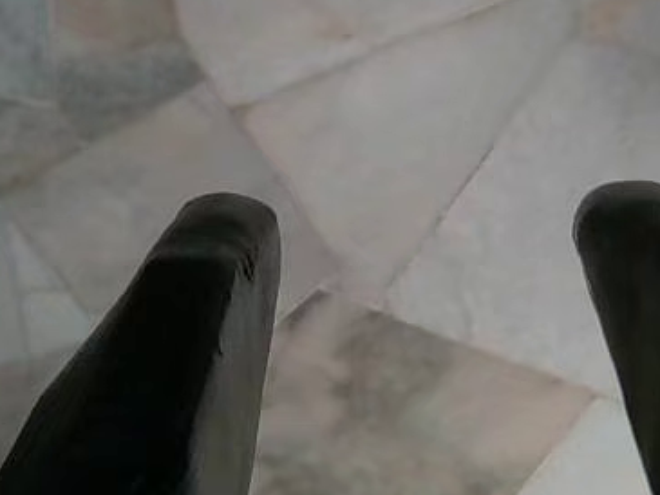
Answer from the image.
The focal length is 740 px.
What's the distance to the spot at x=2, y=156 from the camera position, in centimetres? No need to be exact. about 85 centimeters
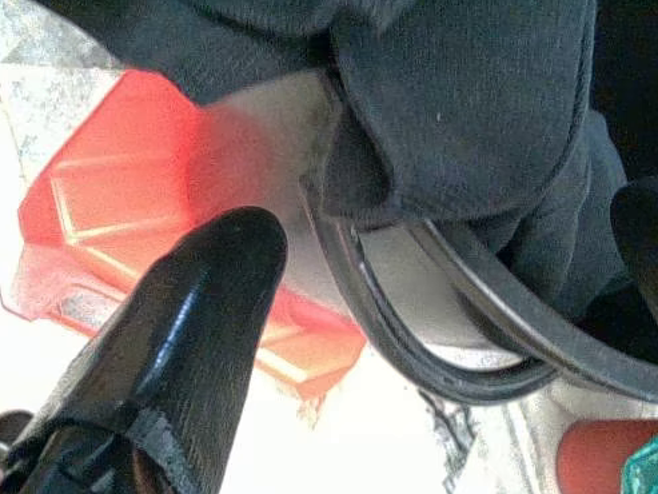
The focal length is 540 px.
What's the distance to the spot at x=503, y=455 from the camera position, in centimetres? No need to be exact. about 98 centimeters
